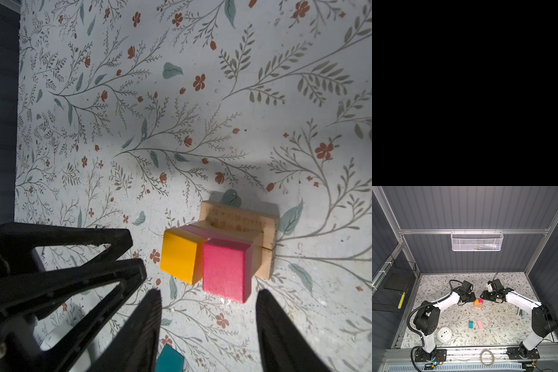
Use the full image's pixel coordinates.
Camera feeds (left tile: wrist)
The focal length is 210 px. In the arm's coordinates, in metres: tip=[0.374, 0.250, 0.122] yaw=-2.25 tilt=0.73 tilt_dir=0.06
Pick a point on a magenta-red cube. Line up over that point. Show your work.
Magenta-red cube: at (225, 270)
Spot straight below the gripper: (238, 274)
Error right in the image: about -0.009 m
Error up in the image: about 0.000 m
Image right, in the arm's axes = (cos(yaw), sin(yaw)) = (cos(-2.25), sin(-2.25)) = (-0.628, -0.778)
Image up, in the arm's axes = (-sin(yaw), cos(yaw)) = (0.778, -0.628)
Move = error right * image right + error up * image up = -0.009 * (-0.628, -0.778) + 0.000 * (0.778, -0.628) = (0.006, 0.007) m
Goal = tip + move = (0.374, 0.250) + (0.006, 0.007) = (0.380, 0.257) m
Length of the move = sqrt(0.006^2 + 0.007^2) = 0.009 m
Lined up to begin with (within 0.02 m)? 0.009 < 0.02, so yes
